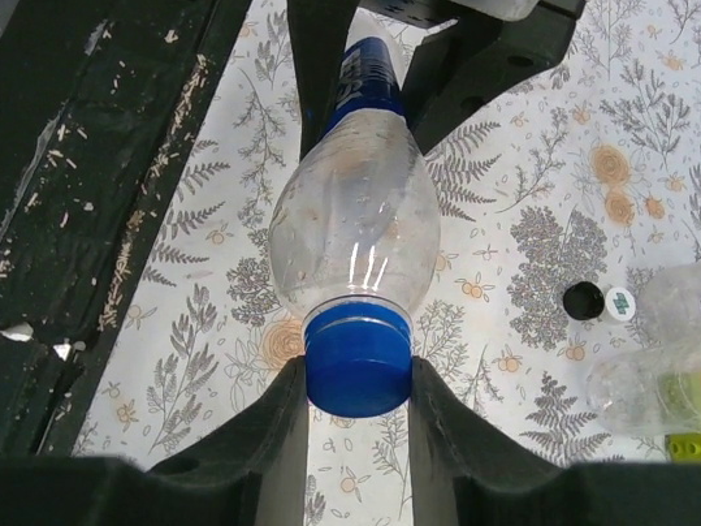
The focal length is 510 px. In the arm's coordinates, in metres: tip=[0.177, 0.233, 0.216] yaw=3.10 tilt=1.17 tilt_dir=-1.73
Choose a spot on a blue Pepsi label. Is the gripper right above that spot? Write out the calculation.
Blue Pepsi label: at (368, 85)
Where the gripper would land: (362, 370)
Offset right in the picture: about 0.005 m
Offset up in the picture: about 0.111 m
Picture right, in the arm's axes = (cos(yaw), sin(yaw)) = (cos(3.10), sin(3.10)) = (-0.999, 0.042)
Picture up, in the arm's axes = (-sin(yaw), cos(yaw)) = (-0.042, -0.999)
Move = offset right * picture right + offset up * picture up = 0.005 * (-0.999, 0.042) + 0.111 * (-0.042, -0.999) = (-0.010, -0.111) m
Goal = tip + move = (0.177, 0.233) + (-0.010, -0.111) = (0.167, 0.122) m
Distance to move = sqrt((-0.010)^2 + (-0.111)^2) = 0.111 m
Lined up (within 0.02 m)? 0.111 >= 0.02, so no
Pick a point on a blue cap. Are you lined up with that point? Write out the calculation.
Blue cap: at (359, 354)
Where the gripper would land: (362, 370)
Offset right in the picture: about -0.007 m
Offset up in the picture: about 0.001 m
Picture right, in the arm's axes = (cos(yaw), sin(yaw)) = (cos(3.10), sin(3.10)) = (-0.999, 0.042)
Picture up, in the arm's axes = (-sin(yaw), cos(yaw)) = (-0.042, -0.999)
Move = offset right * picture right + offset up * picture up = -0.007 * (-0.999, 0.042) + 0.001 * (-0.042, -0.999) = (0.007, -0.001) m
Goal = tip + move = (0.177, 0.233) + (0.007, -0.001) = (0.184, 0.232) m
Distance to move = sqrt(0.007^2 + (-0.001)^2) = 0.007 m
Lined up (within 0.02 m)? 0.007 < 0.02, so yes
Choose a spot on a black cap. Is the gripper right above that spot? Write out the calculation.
Black cap: at (581, 298)
Where the gripper would land: (362, 370)
Offset right in the picture: about 0.230 m
Offset up in the picture: about 0.096 m
Picture right, in the arm's axes = (cos(yaw), sin(yaw)) = (cos(3.10), sin(3.10)) = (-0.999, 0.042)
Picture up, in the arm's axes = (-sin(yaw), cos(yaw)) = (-0.042, -0.999)
Move = offset right * picture right + offset up * picture up = 0.230 * (-0.999, 0.042) + 0.096 * (-0.042, -0.999) = (-0.234, -0.086) m
Goal = tip + move = (0.177, 0.233) + (-0.234, -0.086) = (-0.057, 0.147) m
Distance to move = sqrt((-0.234)^2 + (-0.086)^2) = 0.249 m
Lined up (within 0.02 m)? 0.249 >= 0.02, so no
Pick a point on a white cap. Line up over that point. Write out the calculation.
White cap: at (619, 302)
Where the gripper would land: (362, 370)
Offset right in the picture: about 0.258 m
Offset up in the picture: about 0.093 m
Picture right, in the arm's axes = (cos(yaw), sin(yaw)) = (cos(3.10), sin(3.10)) = (-0.999, 0.042)
Picture up, in the arm's axes = (-sin(yaw), cos(yaw)) = (-0.042, -0.999)
Move = offset right * picture right + offset up * picture up = 0.258 * (-0.999, 0.042) + 0.093 * (-0.042, -0.999) = (-0.262, -0.082) m
Goal = tip + move = (0.177, 0.233) + (-0.262, -0.082) = (-0.085, 0.151) m
Distance to move = sqrt((-0.262)^2 + (-0.082)^2) = 0.275 m
Lined up before the move (within 0.02 m)? 0.275 >= 0.02, so no
